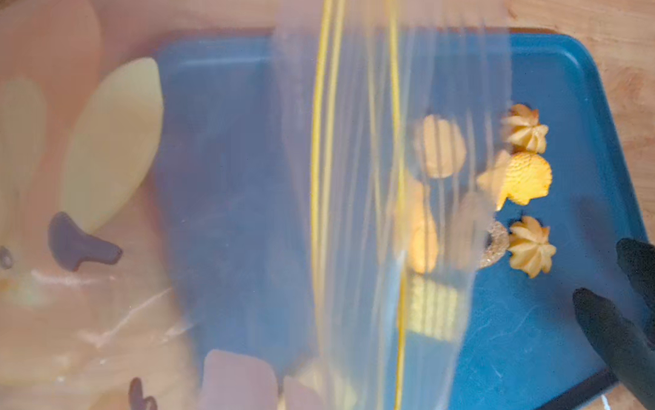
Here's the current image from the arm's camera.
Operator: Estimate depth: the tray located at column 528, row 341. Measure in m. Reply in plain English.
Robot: The distance between the lens and the tray located at column 528, row 341 is 0.286 meters.
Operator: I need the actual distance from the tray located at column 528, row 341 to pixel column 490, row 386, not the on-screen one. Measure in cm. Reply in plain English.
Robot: As the crow flies, the tray located at column 528, row 341 to pixel column 490, row 386 is 4.7 centimeters.
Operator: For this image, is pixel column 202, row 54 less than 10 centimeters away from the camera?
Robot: no
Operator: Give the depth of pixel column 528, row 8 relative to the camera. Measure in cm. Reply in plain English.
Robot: Along the camera's viewing axis, pixel column 528, row 8 is 38.1 centimeters out.
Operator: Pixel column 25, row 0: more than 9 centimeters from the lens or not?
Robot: yes
